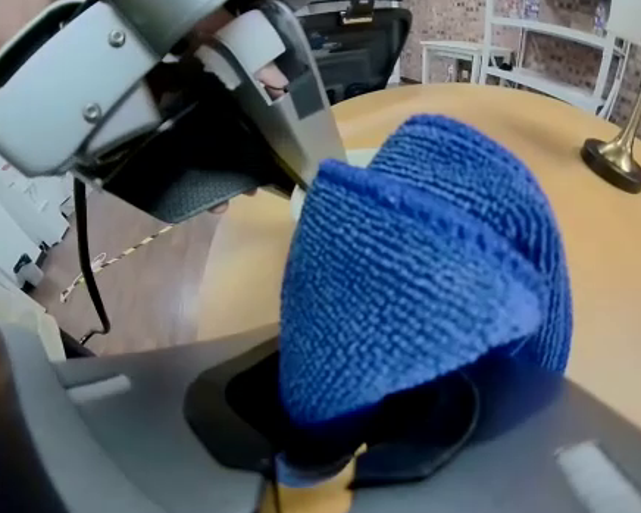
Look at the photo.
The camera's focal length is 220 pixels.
Input: The cloth seen at column 424, row 268 and point column 258, row 112: distance (centimetres)? Format: JSON
Output: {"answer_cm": 8.4}
Input: farther from camera: the cloth seen at column 424, row 268 than point column 258, row 112? Format: JSON
Output: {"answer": false}
Input: Is it the case that point column 233, row 309 lies farther from the camera than point column 262, row 131? Format: JSON
Output: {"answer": true}
Input: If I'm looking through this camera, how far away is point column 327, row 44 (centimetres)? Format: JSON
Output: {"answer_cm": 45.0}
Input: which is nearer, point column 488, row 81 or point column 359, row 36
Format: JSON
Output: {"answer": "point column 359, row 36"}
